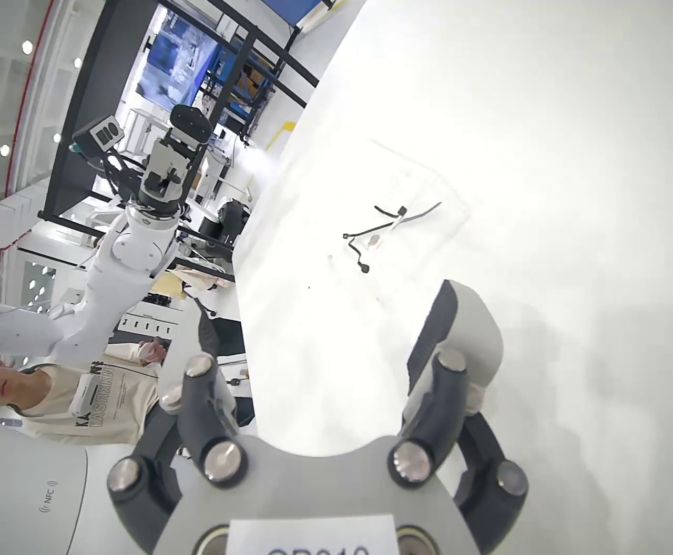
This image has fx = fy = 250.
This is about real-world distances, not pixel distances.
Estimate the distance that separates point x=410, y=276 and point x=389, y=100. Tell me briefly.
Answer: About 22.7 cm apart.
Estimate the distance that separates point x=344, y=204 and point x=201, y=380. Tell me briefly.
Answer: About 24.4 cm apart.
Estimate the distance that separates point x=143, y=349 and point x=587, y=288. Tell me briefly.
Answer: About 133.5 cm apart.
